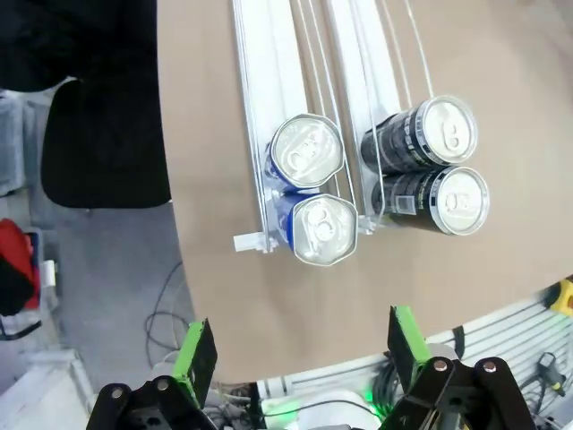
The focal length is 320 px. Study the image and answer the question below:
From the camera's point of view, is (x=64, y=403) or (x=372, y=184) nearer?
(x=372, y=184)

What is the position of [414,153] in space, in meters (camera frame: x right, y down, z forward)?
(0.100, -0.064, 0.247)

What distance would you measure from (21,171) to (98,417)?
4.673 ft

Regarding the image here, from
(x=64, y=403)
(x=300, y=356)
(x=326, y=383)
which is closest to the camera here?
(x=300, y=356)

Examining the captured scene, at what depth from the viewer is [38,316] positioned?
3.288 ft

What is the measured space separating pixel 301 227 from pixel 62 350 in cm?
152.7

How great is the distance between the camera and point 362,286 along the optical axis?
381mm

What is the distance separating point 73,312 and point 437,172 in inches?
57.99

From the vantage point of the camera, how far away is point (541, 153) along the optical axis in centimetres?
40.9

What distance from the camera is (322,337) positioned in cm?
38.0

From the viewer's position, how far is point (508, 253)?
1.353 ft

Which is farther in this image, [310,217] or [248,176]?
[248,176]

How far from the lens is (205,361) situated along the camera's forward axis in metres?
0.12

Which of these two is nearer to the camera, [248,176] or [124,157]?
[248,176]

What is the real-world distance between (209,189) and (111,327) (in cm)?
118.1

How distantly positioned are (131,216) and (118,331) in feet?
1.64

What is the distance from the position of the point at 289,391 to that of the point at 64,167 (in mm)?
830

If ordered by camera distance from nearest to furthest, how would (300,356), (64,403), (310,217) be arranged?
(310,217) < (300,356) < (64,403)

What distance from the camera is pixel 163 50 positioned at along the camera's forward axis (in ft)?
1.05

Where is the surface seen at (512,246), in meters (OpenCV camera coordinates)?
(0.333, 0.023, 0.413)

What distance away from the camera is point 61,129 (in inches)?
29.13

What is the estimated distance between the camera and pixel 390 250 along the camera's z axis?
0.38 metres

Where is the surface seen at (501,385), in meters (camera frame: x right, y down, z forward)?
(0.063, 0.046, 0.075)
